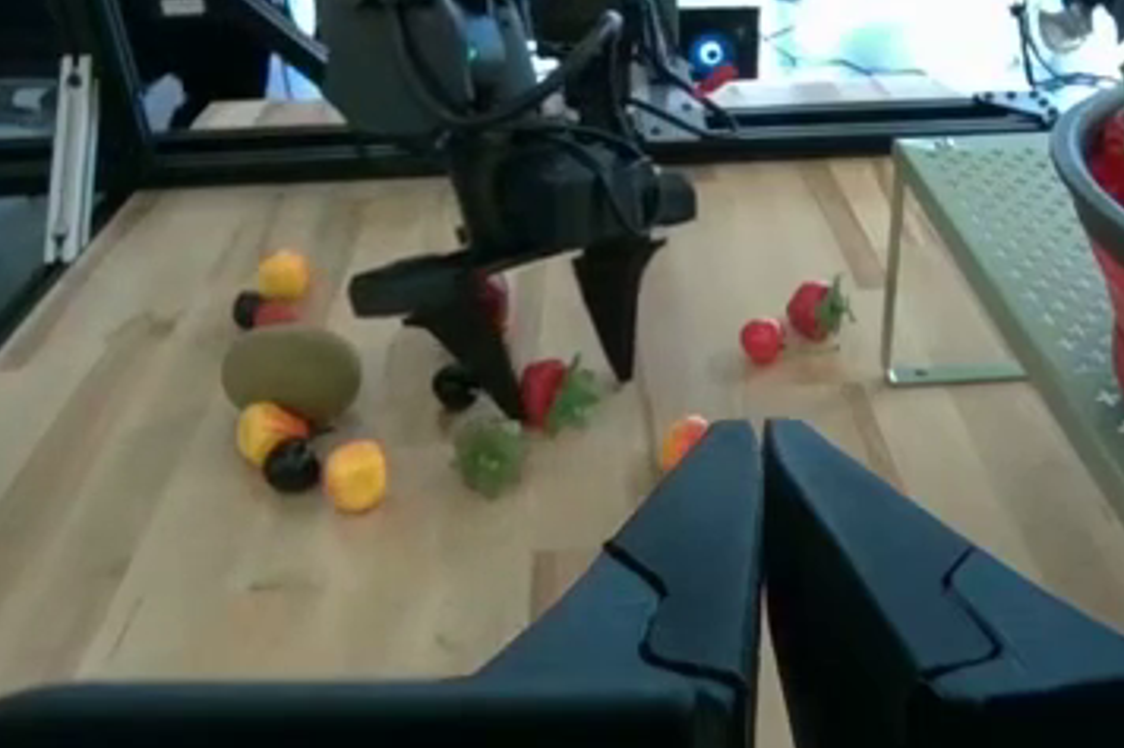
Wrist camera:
Suppose the kiwi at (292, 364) is dragged straight away from the small red toy strawberry at (557, 386). Which way does it move in the camera's view, right or left?
Answer: left
If the small red toy strawberry at (557, 386) tows the kiwi behind it, which way is the pair heading in the image, left or right?
Answer: right
